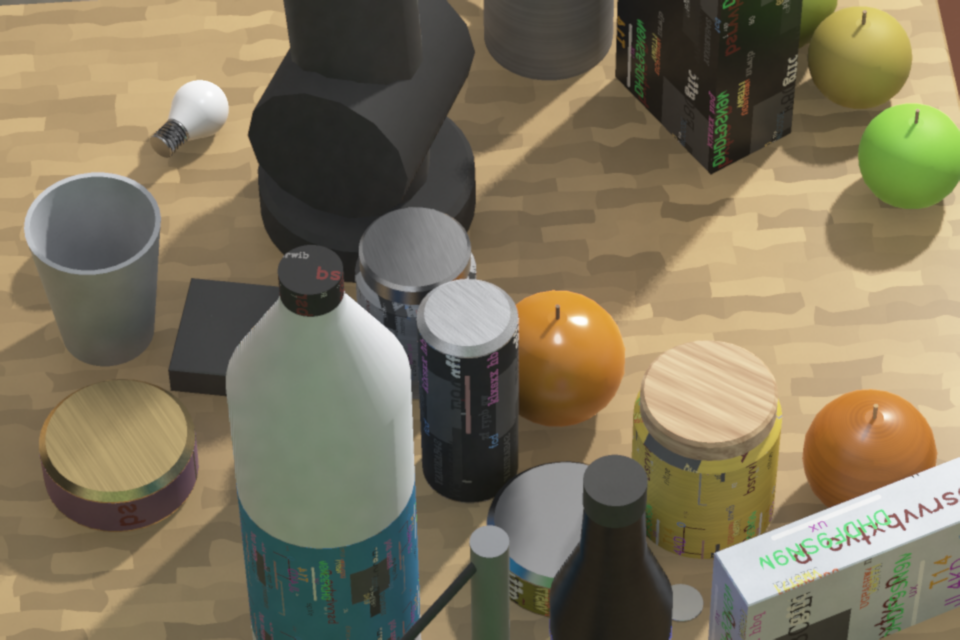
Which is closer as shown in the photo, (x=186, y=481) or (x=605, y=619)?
(x=605, y=619)

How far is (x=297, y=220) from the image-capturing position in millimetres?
1954

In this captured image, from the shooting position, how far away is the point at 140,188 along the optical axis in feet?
6.211

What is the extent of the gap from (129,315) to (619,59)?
35.6cm

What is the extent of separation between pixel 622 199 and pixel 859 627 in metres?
0.341

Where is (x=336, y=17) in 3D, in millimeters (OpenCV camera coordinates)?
(-77, -163, 1840)

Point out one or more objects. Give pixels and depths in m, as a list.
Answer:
- coin (686, 603): 1.820 m
- bulb (191, 117): 2.018 m

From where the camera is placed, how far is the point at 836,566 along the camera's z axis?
1.737 m

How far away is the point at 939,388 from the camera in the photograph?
191.5 centimetres

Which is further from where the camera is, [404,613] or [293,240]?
[293,240]

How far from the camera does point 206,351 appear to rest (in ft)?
6.271

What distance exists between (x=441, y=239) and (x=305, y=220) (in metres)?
0.123

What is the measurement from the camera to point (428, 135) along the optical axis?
1.909 metres

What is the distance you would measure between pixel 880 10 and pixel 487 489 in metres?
0.405

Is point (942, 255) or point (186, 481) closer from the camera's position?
point (186, 481)

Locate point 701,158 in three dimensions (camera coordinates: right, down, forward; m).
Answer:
(0.131, -0.096, 2.020)

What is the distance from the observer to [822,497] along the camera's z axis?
183.2cm

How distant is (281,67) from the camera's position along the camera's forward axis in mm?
1912
